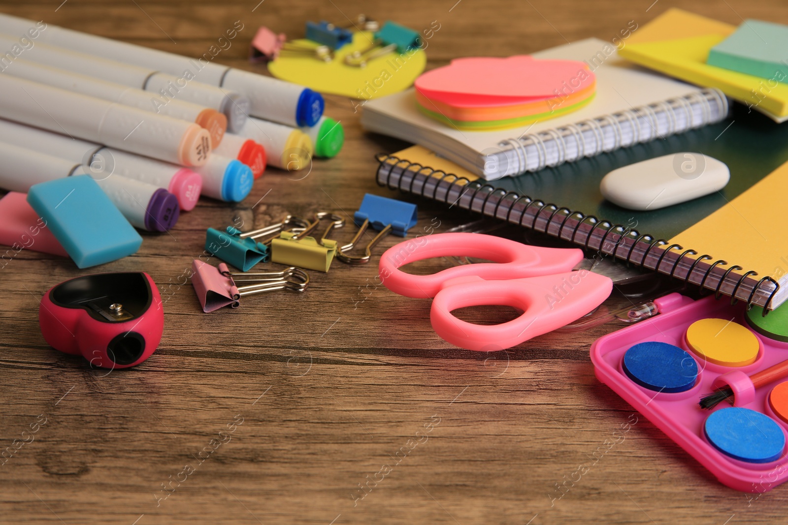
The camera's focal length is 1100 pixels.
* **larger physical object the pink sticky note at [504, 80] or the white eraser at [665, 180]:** pink sticky note
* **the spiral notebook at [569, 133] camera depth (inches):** 16.4
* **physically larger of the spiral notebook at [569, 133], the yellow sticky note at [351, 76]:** spiral notebook
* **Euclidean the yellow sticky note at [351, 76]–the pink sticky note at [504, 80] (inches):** 4.1
